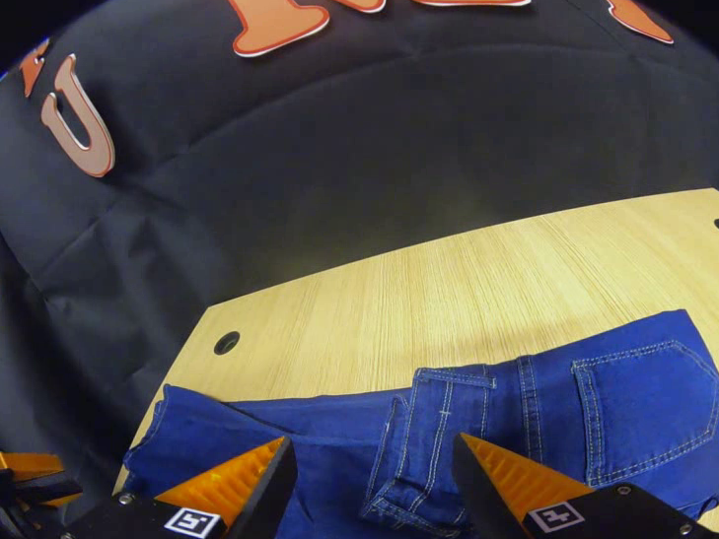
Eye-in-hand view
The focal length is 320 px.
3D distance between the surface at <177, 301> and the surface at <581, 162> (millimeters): 720
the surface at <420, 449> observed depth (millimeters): 158
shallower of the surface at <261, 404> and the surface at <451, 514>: surface at <451, 514>
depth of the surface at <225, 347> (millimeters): 442
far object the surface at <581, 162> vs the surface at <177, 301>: surface at <177, 301>
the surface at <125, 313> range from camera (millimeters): 499
